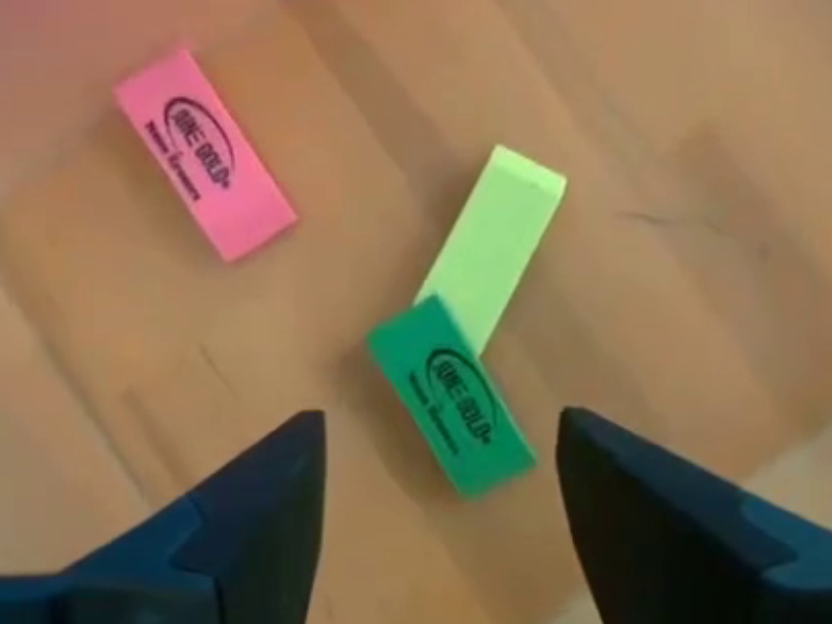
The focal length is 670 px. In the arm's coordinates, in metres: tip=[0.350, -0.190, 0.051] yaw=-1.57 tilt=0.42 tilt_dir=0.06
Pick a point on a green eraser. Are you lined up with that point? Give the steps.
Green eraser: pixel (452, 396)
Going straight down, the gripper lands at: (440, 416)
Error right in the image ~ 0.003 m
Error up in the image ~ 0.005 m
Image right, in the arm's axes = (cos(yaw), sin(yaw)) = (cos(-1.57), sin(-1.57)) = (0.001, -1.000)
Image up, in the arm's axes = (-sin(yaw), cos(yaw)) = (1.000, 0.001)
Move = error right * image right + error up * image up = 0.003 * (0.001, -1.000) + 0.005 * (1.000, 0.001) = (0.005, -0.003) m
Target = tip + move = (0.350, -0.190) + (0.005, -0.003) = (0.355, -0.193) m
Distance to move = sqrt(0.005**2 + (-0.003)**2) = 0.006 m
Lined up (within 0.02 m)? 0.006 < 0.02, so yes
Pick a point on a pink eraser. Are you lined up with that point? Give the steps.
Pink eraser: pixel (206, 151)
Going straight down, the gripper lands at: (440, 416)
Error right in the image ~ -0.056 m
Error up in the image ~ 0.063 m
Image right, in the arm's axes = (cos(yaw), sin(yaw)) = (cos(-1.57), sin(-1.57)) = (0.001, -1.000)
Image up, in the arm's axes = (-sin(yaw), cos(yaw)) = (1.000, 0.001)
Move = error right * image right + error up * image up = -0.056 * (0.001, -1.000) + 0.063 * (1.000, 0.001) = (0.063, 0.056) m
Target = tip + move = (0.350, -0.190) + (0.063, 0.056) = (0.413, -0.134) m
Distance to move = sqrt(0.063**2 + 0.056**2) = 0.084 m
Lined up (within 0.02 m)? 0.084 >= 0.02, so no
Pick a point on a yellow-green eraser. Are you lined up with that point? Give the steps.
Yellow-green eraser: pixel (495, 239)
Going straight down, the gripper lands at: (440, 416)
Error right in the image ~ 0.013 m
Error up in the image ~ 0.042 m
Image right, in the arm's axes = (cos(yaw), sin(yaw)) = (cos(-1.57), sin(-1.57)) = (0.001, -1.000)
Image up, in the arm's axes = (-sin(yaw), cos(yaw)) = (1.000, 0.001)
Move = error right * image right + error up * image up = 0.013 * (0.001, -1.000) + 0.042 * (1.000, 0.001) = (0.042, -0.013) m
Target = tip + move = (0.350, -0.190) + (0.042, -0.013) = (0.392, -0.203) m
Distance to move = sqrt(0.042**2 + (-0.013)**2) = 0.044 m
Lined up (within 0.02 m)? 0.044 >= 0.02, so no
